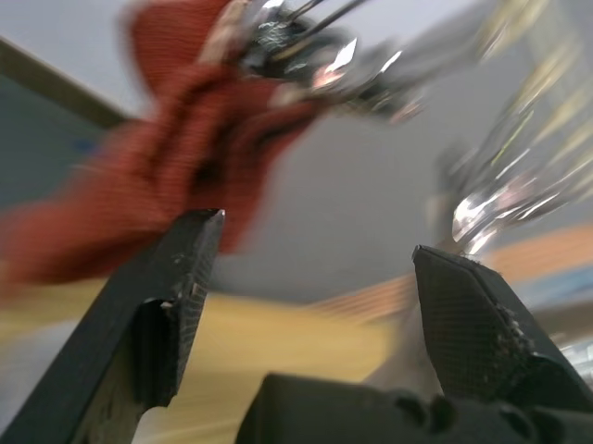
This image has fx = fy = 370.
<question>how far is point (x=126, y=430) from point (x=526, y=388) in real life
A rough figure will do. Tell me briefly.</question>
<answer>I'd say 72 mm.</answer>
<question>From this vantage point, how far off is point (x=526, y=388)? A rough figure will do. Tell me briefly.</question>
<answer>Maybe 64 mm.</answer>
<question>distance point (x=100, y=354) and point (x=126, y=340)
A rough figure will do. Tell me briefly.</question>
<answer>Roughly 4 mm.</answer>
